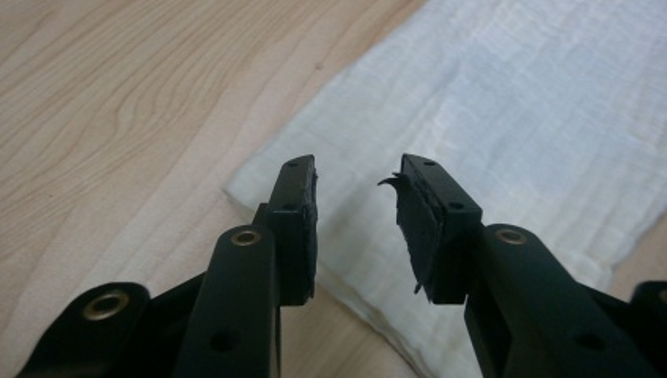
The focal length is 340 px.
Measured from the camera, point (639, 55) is 18 centimeters away.
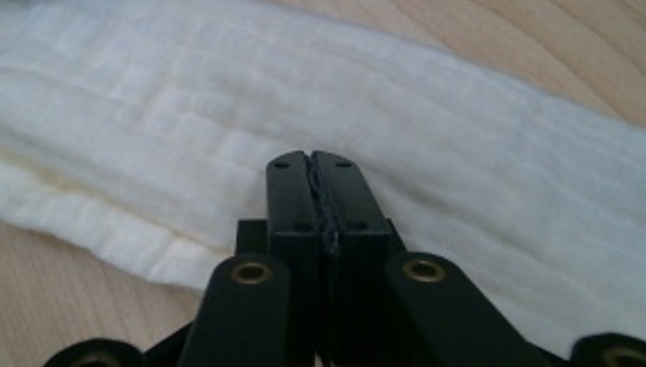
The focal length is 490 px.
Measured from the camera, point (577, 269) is 12 centimeters away.
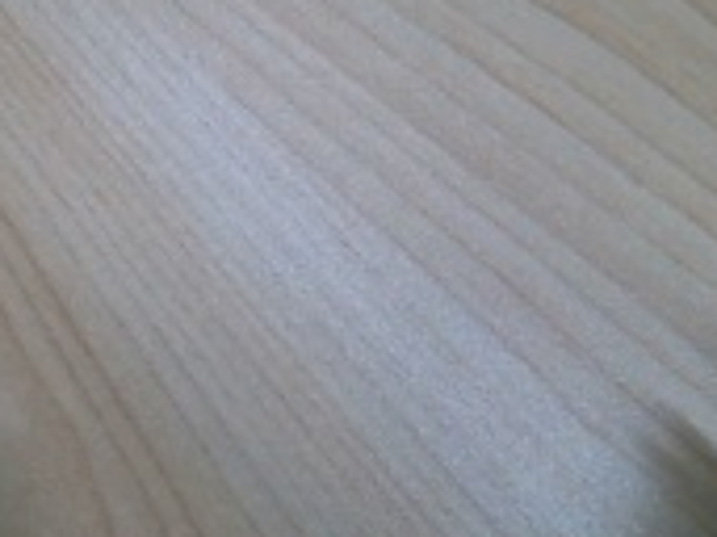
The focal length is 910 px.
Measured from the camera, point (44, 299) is 10 centimeters away.
